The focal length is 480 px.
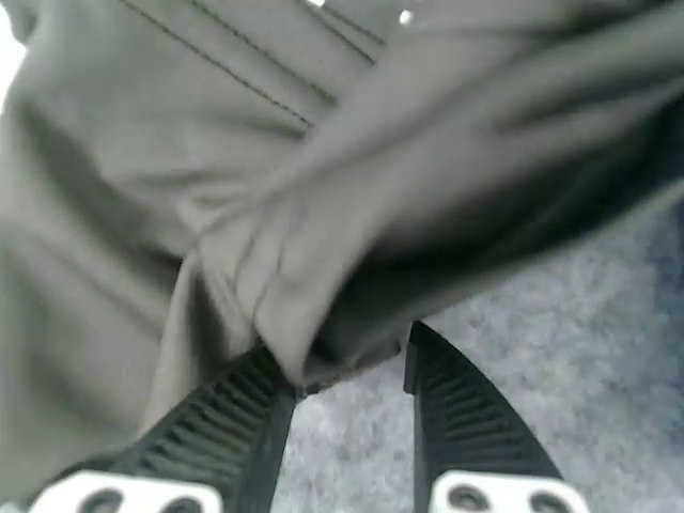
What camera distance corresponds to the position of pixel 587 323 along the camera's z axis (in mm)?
128

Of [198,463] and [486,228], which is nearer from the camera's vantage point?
[198,463]

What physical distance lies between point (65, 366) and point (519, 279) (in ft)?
0.391

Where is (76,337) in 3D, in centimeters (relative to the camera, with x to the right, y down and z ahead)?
(-7.1, 2.1, 12.5)

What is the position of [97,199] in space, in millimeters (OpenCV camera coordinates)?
(-61, -14, 117)

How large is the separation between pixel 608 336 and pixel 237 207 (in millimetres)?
102

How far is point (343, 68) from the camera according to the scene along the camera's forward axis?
11.1 cm

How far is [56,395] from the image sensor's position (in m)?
0.126

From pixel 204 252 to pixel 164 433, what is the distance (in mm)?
46

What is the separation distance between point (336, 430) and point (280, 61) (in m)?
0.094

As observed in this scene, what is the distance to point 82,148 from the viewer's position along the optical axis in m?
0.113

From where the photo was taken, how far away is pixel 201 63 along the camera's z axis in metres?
0.110

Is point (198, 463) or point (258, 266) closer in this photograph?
point (198, 463)

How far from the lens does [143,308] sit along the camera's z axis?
0.403 ft

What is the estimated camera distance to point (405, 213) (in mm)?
115

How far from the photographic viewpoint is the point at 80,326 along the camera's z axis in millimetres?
124

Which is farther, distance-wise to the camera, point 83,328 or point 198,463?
point 83,328

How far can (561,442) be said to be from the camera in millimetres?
136

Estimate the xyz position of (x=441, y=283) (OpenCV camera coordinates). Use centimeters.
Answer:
(2.3, 0.7, 12.1)

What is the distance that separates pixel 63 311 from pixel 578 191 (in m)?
0.132

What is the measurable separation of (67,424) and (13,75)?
8.7 centimetres
